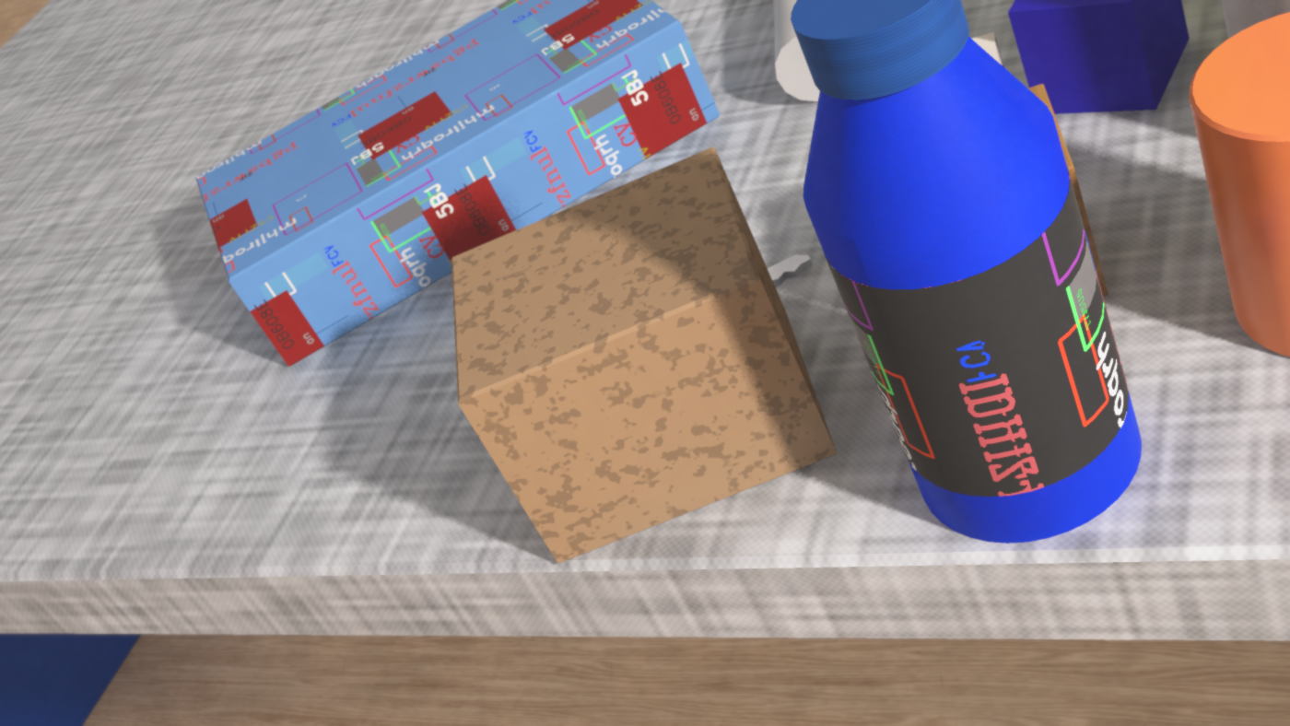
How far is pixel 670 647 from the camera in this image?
1.410 metres

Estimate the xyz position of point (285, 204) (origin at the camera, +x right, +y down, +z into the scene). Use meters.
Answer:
(-0.119, -0.053, 0.514)

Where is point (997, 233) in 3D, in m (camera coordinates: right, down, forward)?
(0.065, -0.024, 0.286)

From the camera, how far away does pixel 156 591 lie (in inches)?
18.09

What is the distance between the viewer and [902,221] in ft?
0.937

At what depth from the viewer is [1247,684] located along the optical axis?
1.156 metres

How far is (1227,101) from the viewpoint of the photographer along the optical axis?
320 mm

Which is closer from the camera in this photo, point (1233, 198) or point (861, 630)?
point (1233, 198)

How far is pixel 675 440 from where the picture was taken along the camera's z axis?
0.368 metres

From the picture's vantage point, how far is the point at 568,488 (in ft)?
1.223

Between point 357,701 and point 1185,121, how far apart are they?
1239mm

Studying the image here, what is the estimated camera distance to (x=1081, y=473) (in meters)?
0.324

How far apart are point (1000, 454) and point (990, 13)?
234mm

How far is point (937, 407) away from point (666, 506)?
0.291 feet

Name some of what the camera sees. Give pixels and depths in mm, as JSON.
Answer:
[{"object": "cube", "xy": [1099, 51], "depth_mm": 428}, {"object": "box", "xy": [446, 158], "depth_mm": 496}]

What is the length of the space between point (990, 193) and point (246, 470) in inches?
10.79

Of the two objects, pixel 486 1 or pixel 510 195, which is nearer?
pixel 510 195

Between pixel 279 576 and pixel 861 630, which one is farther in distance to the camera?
pixel 279 576
